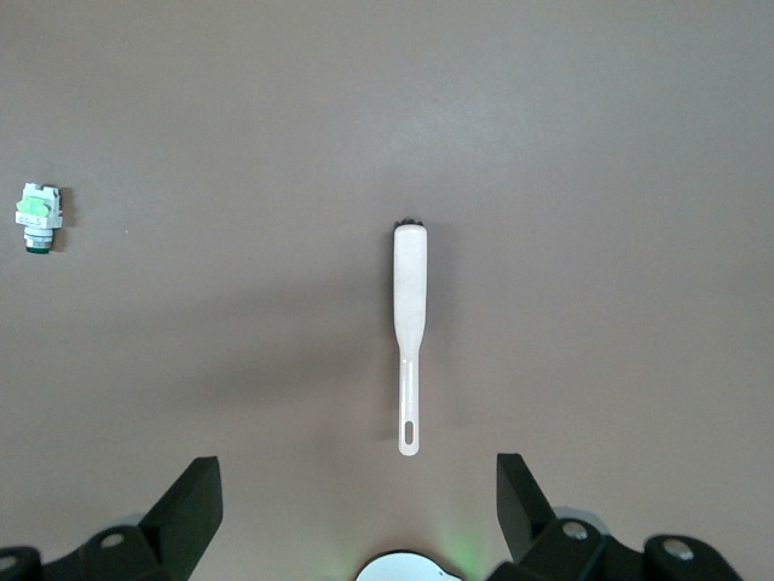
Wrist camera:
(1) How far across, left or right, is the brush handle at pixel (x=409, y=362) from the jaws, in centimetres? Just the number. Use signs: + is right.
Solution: 3.9
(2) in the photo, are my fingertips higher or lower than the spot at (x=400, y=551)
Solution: higher
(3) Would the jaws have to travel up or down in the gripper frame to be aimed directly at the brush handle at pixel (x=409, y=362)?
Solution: down
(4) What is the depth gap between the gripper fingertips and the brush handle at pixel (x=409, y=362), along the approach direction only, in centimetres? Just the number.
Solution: 41.1
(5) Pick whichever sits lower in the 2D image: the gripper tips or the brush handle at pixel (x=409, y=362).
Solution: the gripper tips
